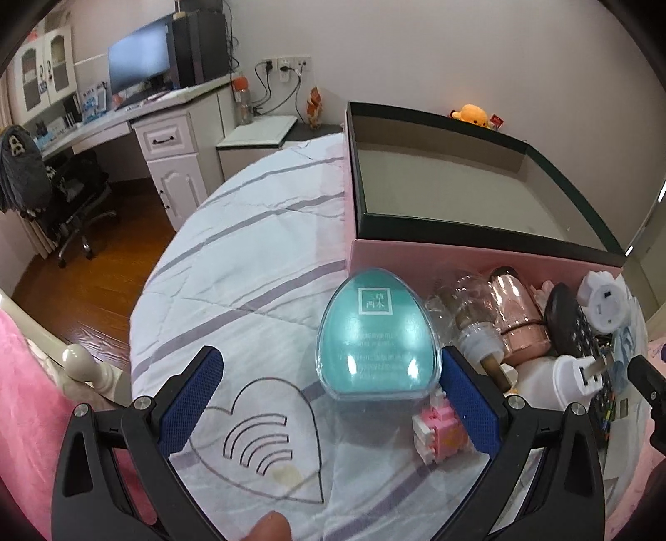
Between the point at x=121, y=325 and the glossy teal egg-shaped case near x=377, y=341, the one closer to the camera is the glossy teal egg-shaped case near x=377, y=341.
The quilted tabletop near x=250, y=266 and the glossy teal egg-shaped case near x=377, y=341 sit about 10 centimeters from each other.
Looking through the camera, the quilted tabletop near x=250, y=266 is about 16 centimeters away.
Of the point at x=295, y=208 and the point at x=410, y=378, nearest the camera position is the point at x=410, y=378.
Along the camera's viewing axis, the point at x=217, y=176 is 105 centimeters out.
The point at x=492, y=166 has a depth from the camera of 30 centimeters.
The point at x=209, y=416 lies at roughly 10 centimeters from the camera.
